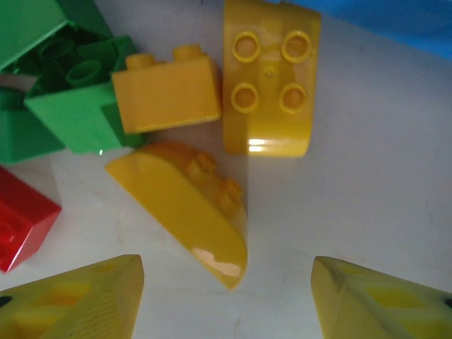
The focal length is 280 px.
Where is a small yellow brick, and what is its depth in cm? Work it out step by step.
Position in the image: (166, 92)
Edge pixels: (162, 62), (174, 126)
Size in the image = sqrt((174 - 162)^2 + (126 - 62)^2) = 65 px
True size ≈ 2.0 cm
Depth = focal length * true size / size in the image = 280 * 2.0 / 65 = 8.6 cm
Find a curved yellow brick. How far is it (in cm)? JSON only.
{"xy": [184, 207], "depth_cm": 9.4}
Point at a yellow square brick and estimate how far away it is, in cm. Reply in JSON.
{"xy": [270, 78], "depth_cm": 9.2}
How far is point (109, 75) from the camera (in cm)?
10.0
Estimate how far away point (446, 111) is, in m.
0.11
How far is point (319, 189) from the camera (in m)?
0.12
